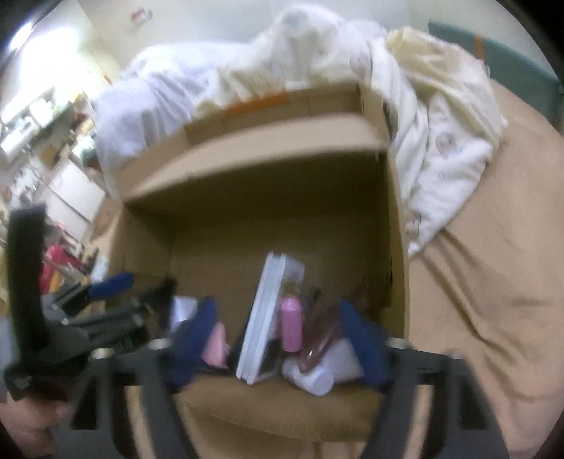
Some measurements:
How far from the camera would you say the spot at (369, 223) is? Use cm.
20.5 centimetres

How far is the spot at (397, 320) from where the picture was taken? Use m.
0.108 metres

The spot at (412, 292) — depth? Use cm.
19.1 centimetres

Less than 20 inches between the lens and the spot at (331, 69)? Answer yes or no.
yes

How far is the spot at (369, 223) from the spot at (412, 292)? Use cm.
8.6 centimetres

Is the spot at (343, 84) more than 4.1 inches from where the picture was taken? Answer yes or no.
yes

